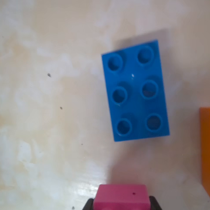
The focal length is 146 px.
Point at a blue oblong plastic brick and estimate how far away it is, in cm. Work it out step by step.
Pixel: (135, 90)
Opposite edges: (107, 95), (163, 87)
Apparent size = sqrt((163 - 107)**2 + (95 - 87)**2) = 57 px
Real size ~ 3.3 cm
Depth = focal length * real size / apparent size = 146 * 3.3 / 57 = 8.5 cm
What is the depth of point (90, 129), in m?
0.114
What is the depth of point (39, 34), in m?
0.119
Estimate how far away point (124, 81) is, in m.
0.086
